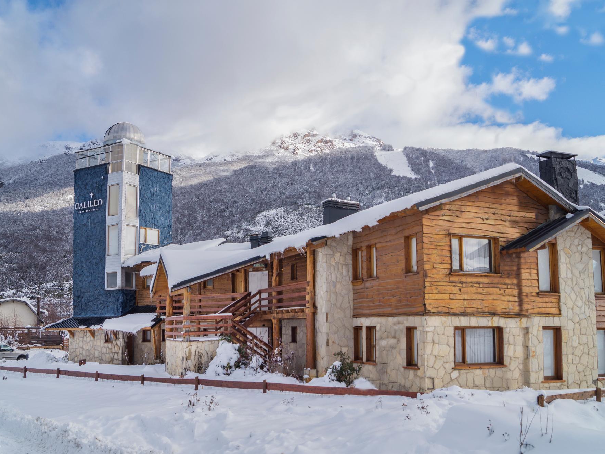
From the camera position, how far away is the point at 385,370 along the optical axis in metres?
17.0

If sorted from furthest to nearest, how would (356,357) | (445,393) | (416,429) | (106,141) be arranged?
(106,141) → (356,357) → (445,393) → (416,429)

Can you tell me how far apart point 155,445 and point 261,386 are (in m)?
5.30

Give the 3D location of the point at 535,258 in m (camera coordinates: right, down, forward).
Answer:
(7.08, 0.96, 17.09)

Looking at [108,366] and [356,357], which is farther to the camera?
[108,366]

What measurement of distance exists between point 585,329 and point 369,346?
6.73 meters

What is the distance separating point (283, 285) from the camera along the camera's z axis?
21577 millimetres

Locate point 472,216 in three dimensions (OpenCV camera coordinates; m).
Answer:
(5.00, -0.32, 16.49)

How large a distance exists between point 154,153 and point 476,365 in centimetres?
2882

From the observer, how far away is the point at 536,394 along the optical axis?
1523 centimetres

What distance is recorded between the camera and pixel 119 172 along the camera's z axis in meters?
35.9

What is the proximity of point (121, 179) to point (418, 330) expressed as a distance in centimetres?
2569

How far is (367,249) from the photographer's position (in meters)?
18.9

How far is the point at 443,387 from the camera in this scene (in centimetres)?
1454

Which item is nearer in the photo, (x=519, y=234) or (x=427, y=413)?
(x=427, y=413)

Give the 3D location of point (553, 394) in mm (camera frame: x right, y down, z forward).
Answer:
(5873, 3923, 13155)

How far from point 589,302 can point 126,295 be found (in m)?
26.6

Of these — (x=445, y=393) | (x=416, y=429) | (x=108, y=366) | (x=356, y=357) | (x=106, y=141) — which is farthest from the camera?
(x=106, y=141)

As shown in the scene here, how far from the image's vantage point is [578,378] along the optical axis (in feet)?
56.3

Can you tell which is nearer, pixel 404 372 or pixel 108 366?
pixel 404 372

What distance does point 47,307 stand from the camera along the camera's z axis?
68.6 meters

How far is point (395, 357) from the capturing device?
16584 millimetres

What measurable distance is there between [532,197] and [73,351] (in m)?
29.2
